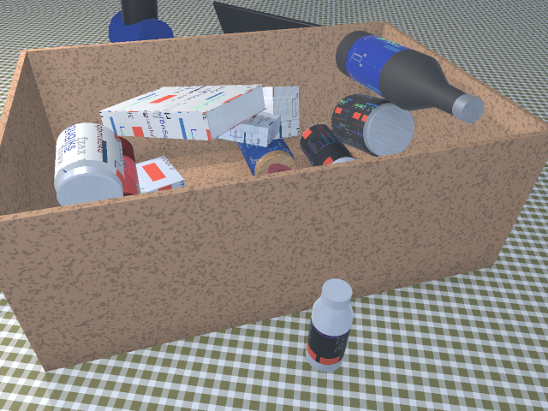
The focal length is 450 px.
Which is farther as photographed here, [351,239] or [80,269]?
[351,239]

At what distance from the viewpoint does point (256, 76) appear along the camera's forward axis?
78.1 centimetres

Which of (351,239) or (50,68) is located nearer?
(351,239)

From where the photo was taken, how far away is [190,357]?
0.517m

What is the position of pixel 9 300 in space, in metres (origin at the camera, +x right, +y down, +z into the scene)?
(-0.250, 0.089, 0.415)

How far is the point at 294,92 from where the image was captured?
0.685m

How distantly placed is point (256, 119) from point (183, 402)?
0.373 metres

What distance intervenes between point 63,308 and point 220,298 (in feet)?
0.538

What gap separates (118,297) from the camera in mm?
458

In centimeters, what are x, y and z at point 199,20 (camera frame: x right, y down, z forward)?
(-24.3, -61.0, 146.3)

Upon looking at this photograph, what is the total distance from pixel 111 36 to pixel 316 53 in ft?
1.687

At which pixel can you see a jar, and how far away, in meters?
(88, 164), 0.497 meters

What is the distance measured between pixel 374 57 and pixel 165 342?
0.482 meters

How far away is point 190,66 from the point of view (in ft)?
2.404

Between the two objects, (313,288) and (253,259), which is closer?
(253,259)

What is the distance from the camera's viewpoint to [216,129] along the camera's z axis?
0.529 meters

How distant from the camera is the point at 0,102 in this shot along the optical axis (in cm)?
98.0

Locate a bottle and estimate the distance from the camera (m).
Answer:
[330, 326], 0.458 m

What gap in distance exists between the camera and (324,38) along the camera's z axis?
2.549 ft
